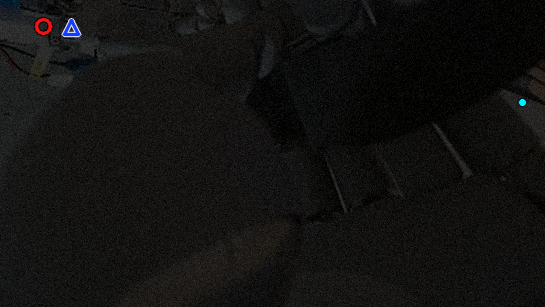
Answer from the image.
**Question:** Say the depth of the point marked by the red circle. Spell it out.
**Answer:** Three hundred sixty-six millimetres.

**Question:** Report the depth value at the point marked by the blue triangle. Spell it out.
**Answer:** Three hundred eighty-two millimetres.

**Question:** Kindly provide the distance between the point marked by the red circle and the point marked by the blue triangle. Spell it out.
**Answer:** Twenty-four millimetres.

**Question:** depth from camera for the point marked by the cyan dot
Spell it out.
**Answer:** Four hundred forty-eight millimetres.

